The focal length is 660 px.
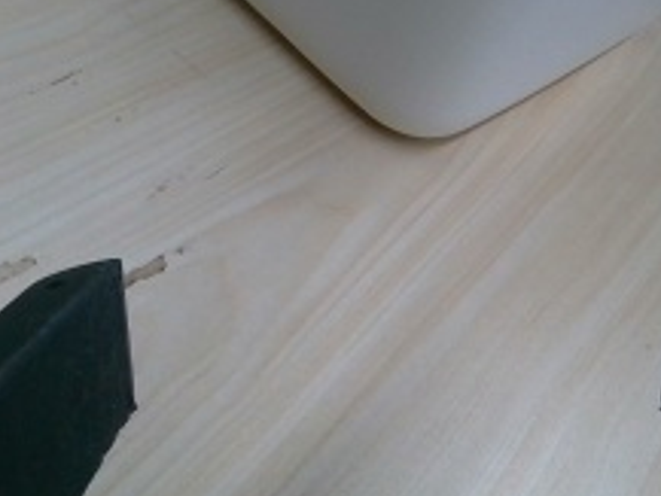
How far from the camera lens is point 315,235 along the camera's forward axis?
22.8cm

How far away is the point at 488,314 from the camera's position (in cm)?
22.9

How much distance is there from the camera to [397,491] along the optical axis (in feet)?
0.603

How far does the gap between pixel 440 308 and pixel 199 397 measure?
8.7cm

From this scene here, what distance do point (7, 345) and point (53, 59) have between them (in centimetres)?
20.0

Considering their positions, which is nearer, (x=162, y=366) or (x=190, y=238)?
(x=162, y=366)

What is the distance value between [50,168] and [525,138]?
0.641 ft

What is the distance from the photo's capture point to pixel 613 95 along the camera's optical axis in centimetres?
33.3

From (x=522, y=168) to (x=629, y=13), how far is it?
0.111 metres

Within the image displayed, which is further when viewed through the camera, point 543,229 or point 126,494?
point 543,229

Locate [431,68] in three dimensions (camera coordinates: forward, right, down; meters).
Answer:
(0.232, 0.035, -0.063)

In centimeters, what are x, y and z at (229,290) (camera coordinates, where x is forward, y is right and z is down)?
(20.6, -3.1, 1.3)

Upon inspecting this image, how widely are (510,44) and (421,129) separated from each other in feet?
0.147

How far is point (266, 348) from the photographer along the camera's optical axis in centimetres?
19.9

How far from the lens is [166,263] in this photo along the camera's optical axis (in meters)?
0.206

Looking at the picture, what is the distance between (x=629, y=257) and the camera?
10.49 inches

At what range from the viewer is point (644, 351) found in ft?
0.784

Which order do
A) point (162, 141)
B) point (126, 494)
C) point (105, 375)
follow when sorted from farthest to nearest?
point (162, 141) > point (126, 494) > point (105, 375)

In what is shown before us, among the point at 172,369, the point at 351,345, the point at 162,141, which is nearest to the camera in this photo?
the point at 172,369

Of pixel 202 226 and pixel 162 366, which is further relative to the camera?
pixel 202 226

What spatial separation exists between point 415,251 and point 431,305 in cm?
2.3

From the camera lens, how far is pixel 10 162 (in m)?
0.212

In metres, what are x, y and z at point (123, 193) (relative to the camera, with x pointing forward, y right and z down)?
(0.216, -0.068, -0.018)
